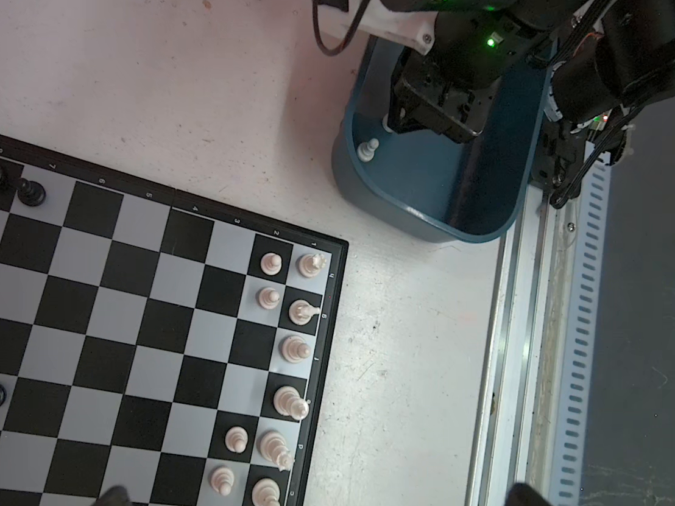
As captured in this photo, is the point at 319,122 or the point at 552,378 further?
the point at 552,378

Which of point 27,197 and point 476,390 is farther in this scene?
point 476,390

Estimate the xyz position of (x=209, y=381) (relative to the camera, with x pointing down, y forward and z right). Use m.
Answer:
(0.087, 0.286, -0.093)

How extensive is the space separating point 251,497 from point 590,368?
1.195 feet

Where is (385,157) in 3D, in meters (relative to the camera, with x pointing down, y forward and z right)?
(-0.081, 0.384, 0.043)

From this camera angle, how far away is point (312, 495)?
1.041 ft

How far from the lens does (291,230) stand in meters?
0.33

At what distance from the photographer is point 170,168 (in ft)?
1.04

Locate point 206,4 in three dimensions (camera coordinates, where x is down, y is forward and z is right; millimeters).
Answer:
(-192, 348, -110)

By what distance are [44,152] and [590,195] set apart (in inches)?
20.55

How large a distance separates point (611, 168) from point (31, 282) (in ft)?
1.89

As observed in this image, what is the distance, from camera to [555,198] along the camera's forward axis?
0.44m

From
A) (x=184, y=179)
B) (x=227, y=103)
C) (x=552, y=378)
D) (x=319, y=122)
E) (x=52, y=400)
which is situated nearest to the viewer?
(x=52, y=400)

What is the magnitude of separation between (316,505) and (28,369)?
22.8 cm

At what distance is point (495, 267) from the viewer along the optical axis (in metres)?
0.42

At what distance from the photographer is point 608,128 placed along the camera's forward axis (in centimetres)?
49.6

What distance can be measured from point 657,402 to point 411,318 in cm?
31.6

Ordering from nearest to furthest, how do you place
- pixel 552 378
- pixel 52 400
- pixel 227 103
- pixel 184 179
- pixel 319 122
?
1. pixel 52 400
2. pixel 184 179
3. pixel 227 103
4. pixel 319 122
5. pixel 552 378

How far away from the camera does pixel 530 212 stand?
44.1 cm

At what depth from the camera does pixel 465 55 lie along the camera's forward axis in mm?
267

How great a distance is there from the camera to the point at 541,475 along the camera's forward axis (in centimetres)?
39.7

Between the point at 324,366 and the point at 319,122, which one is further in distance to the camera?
the point at 319,122

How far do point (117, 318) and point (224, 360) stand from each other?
0.08 m
